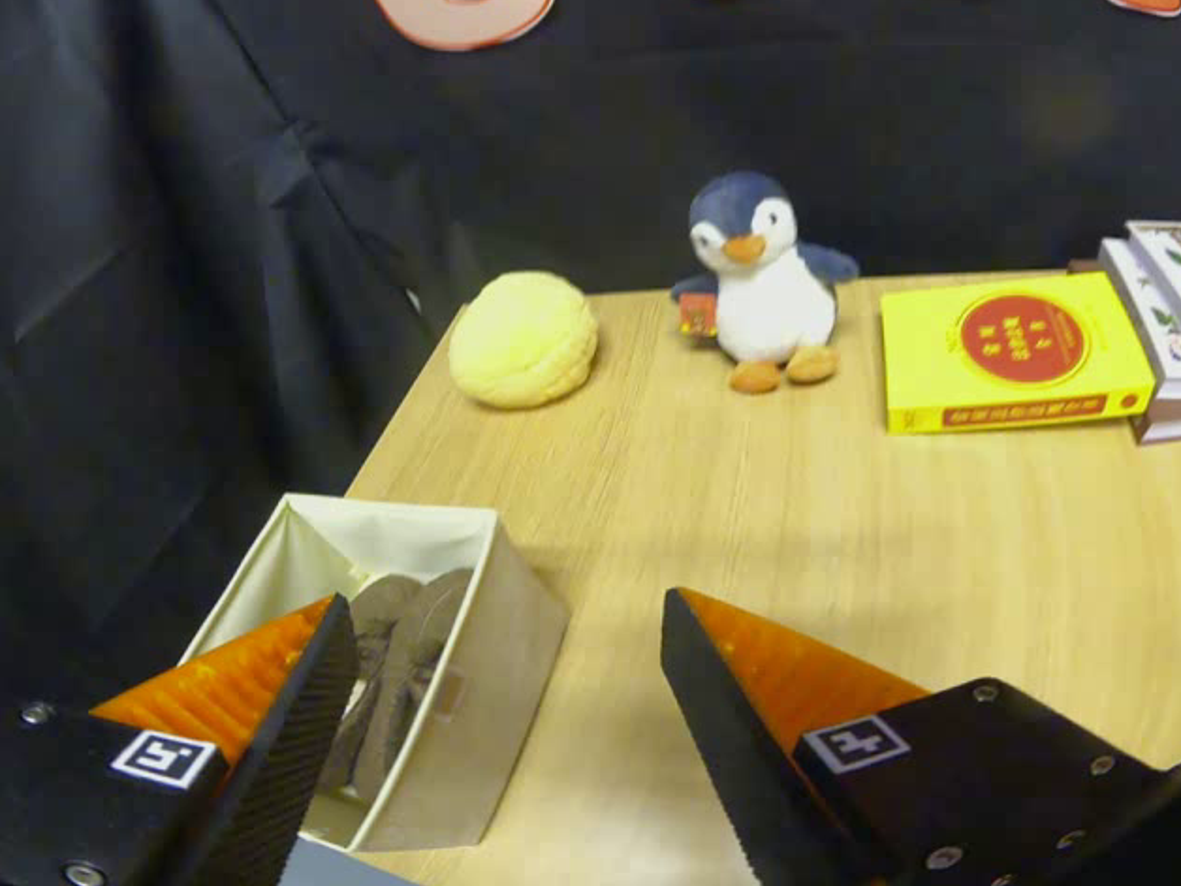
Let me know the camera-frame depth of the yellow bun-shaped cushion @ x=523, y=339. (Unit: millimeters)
636 millimeters
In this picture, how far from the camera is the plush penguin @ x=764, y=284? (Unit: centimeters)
54.0 centimeters
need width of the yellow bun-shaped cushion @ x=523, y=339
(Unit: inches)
6.4 inches
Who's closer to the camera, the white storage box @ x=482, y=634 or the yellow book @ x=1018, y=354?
the white storage box
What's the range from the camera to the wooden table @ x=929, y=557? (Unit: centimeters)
36.5 centimeters
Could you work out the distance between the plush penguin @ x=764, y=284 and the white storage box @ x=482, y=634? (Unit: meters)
0.426 meters
